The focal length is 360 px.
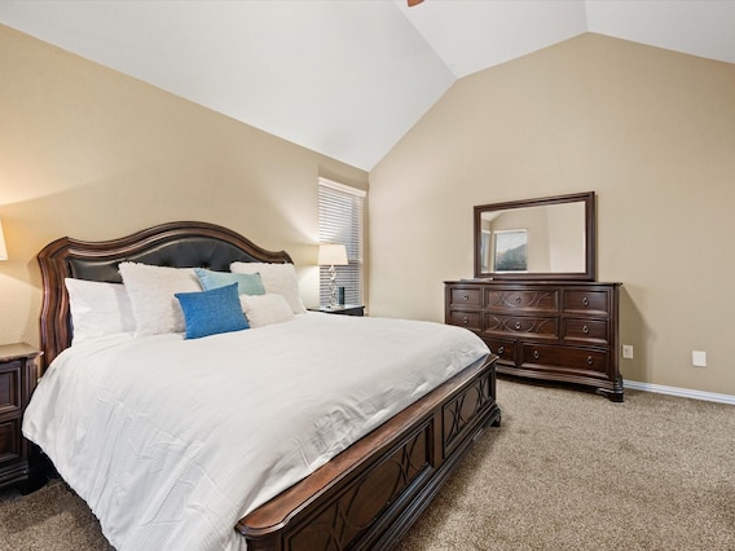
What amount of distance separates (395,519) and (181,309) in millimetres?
1782

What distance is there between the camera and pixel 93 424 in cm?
152

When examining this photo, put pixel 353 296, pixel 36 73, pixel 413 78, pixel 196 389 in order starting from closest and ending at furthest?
pixel 196 389 < pixel 36 73 < pixel 413 78 < pixel 353 296

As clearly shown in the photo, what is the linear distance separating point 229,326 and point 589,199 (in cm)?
338

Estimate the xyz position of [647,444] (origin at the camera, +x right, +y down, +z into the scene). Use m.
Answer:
(1.78, 1.07, 2.22)

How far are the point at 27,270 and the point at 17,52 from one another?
4.35 feet

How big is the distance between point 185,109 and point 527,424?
366 centimetres

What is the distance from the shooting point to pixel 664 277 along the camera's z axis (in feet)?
10.2

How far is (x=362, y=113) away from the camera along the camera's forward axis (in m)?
4.10

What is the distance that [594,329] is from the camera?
123 inches

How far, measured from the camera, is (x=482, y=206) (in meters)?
4.09

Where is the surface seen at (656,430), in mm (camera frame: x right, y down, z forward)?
(2004, 1070, 2419)

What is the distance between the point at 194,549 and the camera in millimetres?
888

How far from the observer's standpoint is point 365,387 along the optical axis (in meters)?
1.43

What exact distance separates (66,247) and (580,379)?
405 cm

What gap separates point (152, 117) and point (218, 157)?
0.58m

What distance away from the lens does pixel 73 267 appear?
243 centimetres

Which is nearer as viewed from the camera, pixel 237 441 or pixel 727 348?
pixel 237 441

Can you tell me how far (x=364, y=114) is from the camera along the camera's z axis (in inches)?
162

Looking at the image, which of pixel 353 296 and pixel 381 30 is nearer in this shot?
pixel 381 30

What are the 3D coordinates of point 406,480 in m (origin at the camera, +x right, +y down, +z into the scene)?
(0.17, 0.87, 1.54)

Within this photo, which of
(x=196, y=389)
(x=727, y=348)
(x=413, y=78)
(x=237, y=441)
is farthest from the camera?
(x=413, y=78)

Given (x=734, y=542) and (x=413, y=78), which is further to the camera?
(x=413, y=78)
